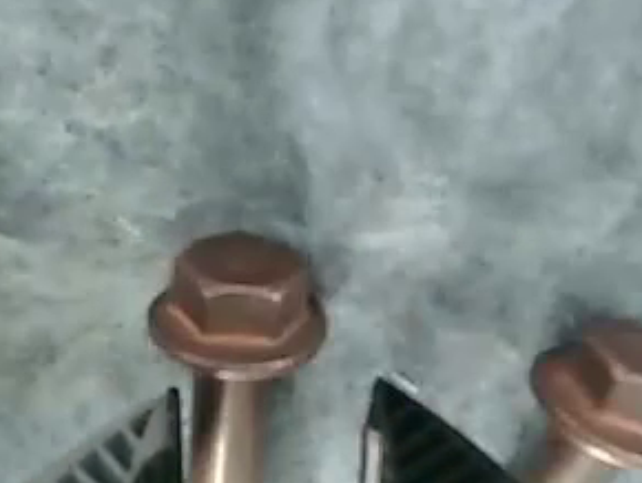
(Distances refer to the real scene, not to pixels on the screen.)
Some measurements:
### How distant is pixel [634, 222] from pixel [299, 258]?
approximately 3.8 cm

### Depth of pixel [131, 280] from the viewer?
approximately 11.9 cm

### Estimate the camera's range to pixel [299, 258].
approximately 11.4 cm

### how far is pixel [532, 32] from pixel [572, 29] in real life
approximately 0.4 cm

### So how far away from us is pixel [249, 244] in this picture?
approximately 11.4 cm

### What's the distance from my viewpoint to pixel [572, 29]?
approximately 10.5 cm

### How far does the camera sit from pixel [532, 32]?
approximately 10.6 cm

